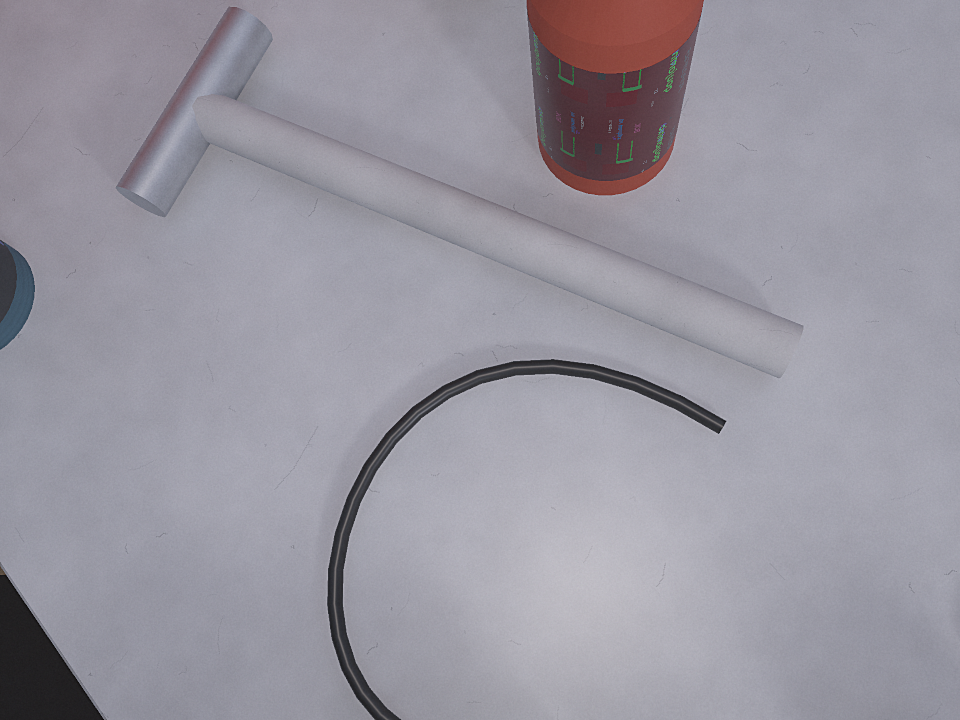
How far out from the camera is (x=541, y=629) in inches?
14.55

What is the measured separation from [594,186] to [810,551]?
0.190m

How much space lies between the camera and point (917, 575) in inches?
14.16

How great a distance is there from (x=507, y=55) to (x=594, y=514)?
23.7cm

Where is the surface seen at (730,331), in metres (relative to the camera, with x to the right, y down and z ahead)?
(0.107, -0.012, 0.372)

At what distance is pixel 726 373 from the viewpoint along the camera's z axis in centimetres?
39.1

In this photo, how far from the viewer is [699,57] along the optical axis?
0.437 meters

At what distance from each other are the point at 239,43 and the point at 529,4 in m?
0.183

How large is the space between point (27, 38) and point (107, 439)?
24.0cm

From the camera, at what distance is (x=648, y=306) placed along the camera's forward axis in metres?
0.381

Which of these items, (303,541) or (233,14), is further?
(233,14)

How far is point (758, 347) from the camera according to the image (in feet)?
1.212

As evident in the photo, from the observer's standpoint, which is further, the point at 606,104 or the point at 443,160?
the point at 443,160

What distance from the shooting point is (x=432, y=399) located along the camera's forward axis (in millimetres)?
396

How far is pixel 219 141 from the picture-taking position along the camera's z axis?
43.3 cm

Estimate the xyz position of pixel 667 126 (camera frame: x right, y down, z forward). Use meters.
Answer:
(0.082, -0.102, 0.381)

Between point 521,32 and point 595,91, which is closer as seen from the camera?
point 595,91
